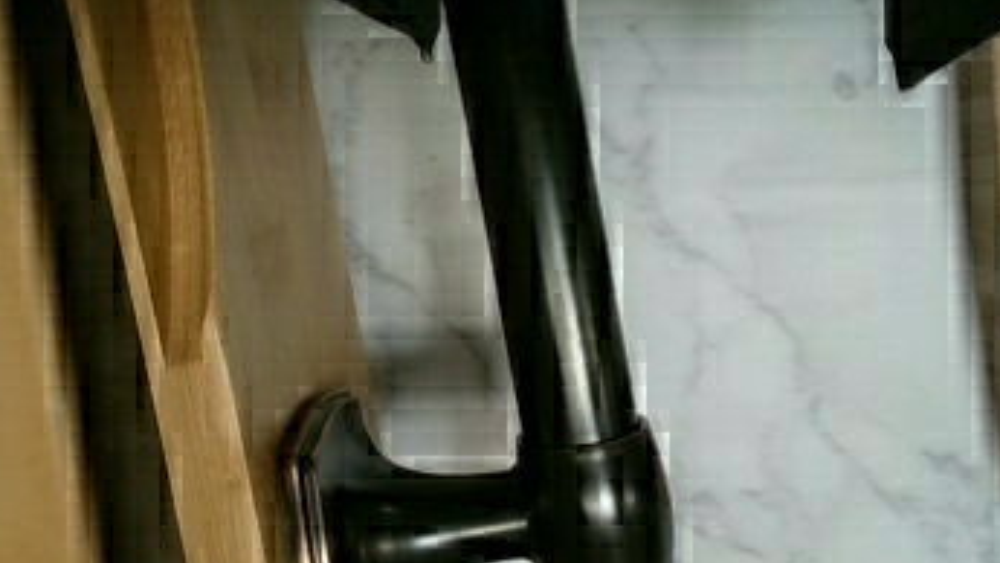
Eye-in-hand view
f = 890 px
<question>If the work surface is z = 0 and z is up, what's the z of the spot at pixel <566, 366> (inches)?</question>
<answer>3.8in</answer>
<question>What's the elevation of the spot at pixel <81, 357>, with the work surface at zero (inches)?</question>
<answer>4.9in</answer>
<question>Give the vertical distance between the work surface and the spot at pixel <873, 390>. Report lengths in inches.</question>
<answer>0.0in</answer>
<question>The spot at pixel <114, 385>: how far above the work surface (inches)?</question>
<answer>4.7in</answer>
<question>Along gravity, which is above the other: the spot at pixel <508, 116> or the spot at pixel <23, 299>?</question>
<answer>The spot at pixel <23, 299></answer>
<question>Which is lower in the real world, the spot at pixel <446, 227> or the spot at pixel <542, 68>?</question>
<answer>The spot at pixel <446, 227></answer>
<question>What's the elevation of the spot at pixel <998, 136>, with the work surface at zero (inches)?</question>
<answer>0.7in</answer>
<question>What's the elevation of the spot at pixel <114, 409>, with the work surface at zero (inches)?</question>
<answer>4.7in</answer>
